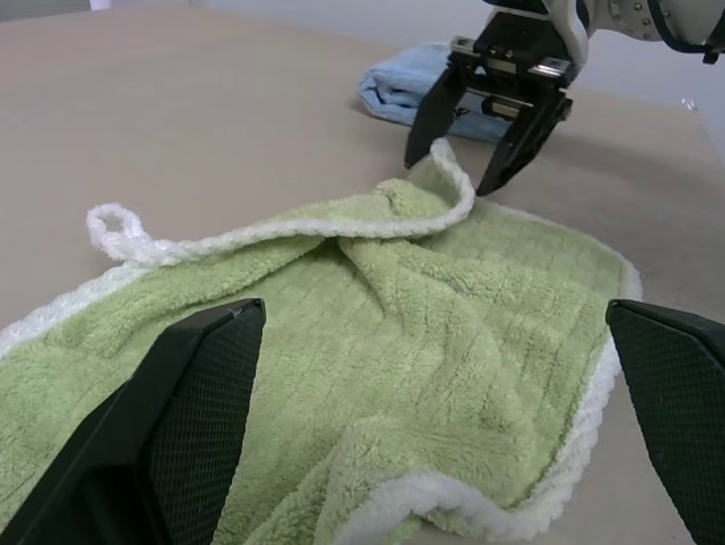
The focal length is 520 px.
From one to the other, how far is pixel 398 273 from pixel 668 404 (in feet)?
0.507

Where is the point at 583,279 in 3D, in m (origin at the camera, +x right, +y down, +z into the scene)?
(0.112, 0.003, 0.258)

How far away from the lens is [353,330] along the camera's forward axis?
0.212 meters

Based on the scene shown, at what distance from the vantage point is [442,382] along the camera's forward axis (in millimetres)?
187

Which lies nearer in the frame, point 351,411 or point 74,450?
point 74,450

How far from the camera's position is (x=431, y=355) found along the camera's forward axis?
0.660 ft

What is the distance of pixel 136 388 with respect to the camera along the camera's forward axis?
0.220ft

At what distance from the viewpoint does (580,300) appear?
0.228 m

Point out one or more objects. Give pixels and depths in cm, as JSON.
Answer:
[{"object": "smaller light blue towel", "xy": [402, 81], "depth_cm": 43.0}]

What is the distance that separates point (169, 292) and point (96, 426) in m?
0.150

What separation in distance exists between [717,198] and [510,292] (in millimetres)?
270

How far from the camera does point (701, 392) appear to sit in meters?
0.072

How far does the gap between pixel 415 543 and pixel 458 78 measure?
272 mm

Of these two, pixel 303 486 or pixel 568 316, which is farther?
pixel 568 316

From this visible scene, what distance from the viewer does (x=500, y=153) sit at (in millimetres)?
284

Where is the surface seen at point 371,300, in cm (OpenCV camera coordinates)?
(0.4, 1.2, 22.8)

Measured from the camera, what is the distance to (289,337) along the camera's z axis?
0.675 feet
